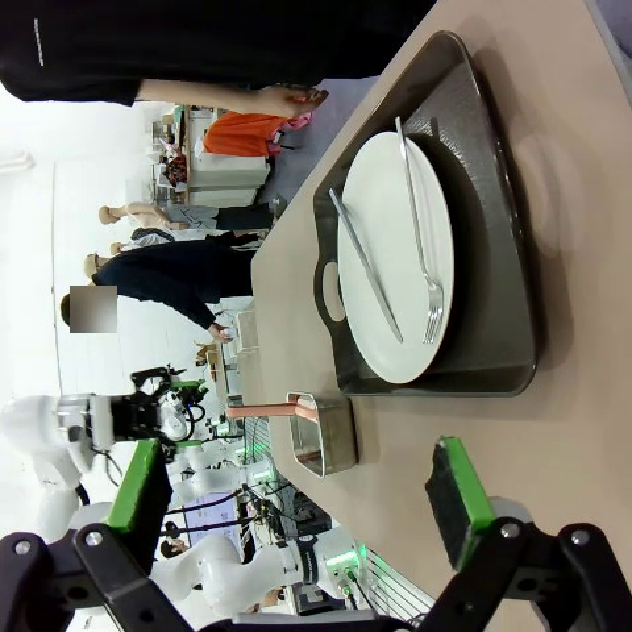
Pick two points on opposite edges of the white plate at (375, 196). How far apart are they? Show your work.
True size ≈ 25.2 cm
Edges: (396, 134), (396, 382)
Size in the image = 382 − 134 = 248 px
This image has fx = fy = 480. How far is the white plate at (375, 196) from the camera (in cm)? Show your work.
Depth = focal length × true size / size in the image = 480 × 25.2 / 248 = 48.8 cm
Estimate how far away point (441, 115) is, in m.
0.391
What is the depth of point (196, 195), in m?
4.303
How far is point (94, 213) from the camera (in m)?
4.223
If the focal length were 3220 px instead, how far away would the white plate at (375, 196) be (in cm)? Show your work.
Depth = focal length × true size / size in the image = 3220 × 25.2 / 248 = 327.2 cm
